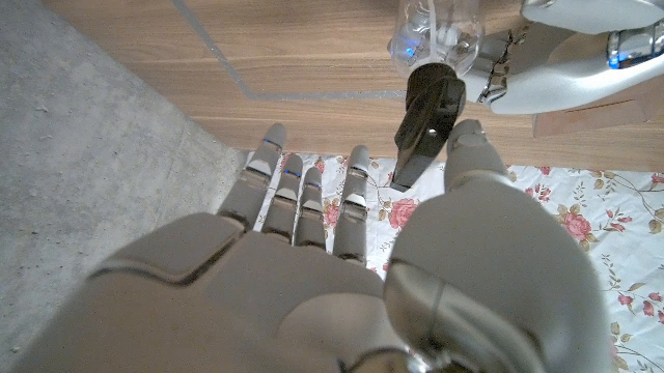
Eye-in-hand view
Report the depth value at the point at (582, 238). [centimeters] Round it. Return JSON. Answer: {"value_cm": 53}
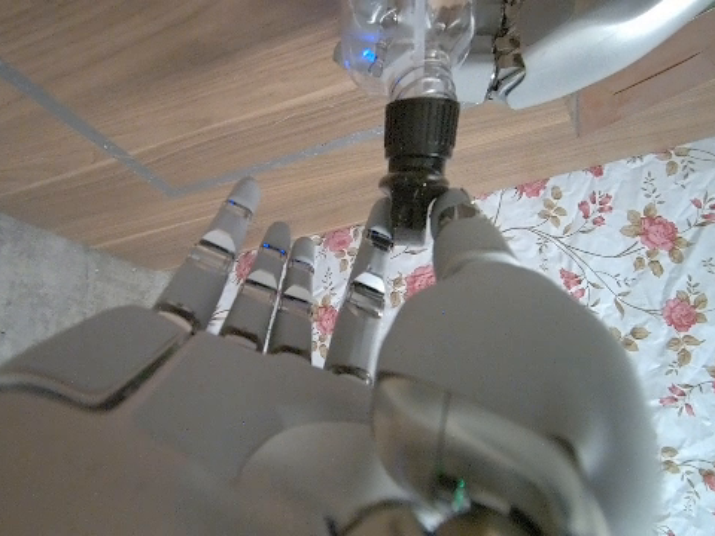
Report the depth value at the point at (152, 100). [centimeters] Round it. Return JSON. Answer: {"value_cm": 31}
